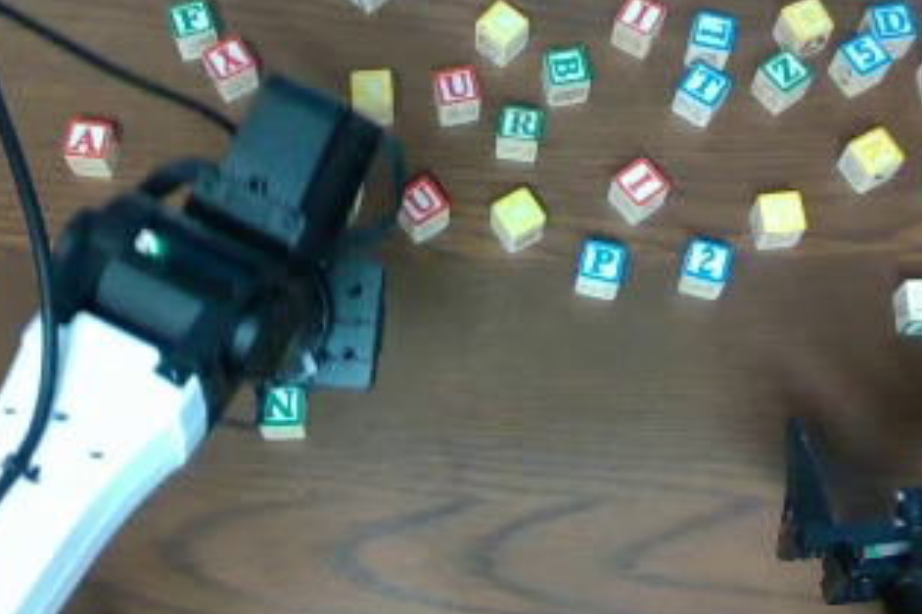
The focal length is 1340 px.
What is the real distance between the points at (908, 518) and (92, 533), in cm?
43.7
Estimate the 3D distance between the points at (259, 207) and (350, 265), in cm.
12.5
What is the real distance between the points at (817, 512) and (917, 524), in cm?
5.0
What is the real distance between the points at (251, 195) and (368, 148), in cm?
5.9
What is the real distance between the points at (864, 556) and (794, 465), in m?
0.080
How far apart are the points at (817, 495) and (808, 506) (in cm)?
1.0
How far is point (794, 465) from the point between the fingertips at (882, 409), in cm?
6.0
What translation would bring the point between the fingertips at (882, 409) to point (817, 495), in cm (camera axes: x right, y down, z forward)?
-5.1, 4.3, -4.8
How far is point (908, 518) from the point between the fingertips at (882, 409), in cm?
8.3
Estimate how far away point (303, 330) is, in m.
0.602
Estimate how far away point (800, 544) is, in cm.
70.9
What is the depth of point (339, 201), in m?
0.570
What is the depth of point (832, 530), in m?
0.701
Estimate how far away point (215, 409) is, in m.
0.508
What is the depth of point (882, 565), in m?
0.692
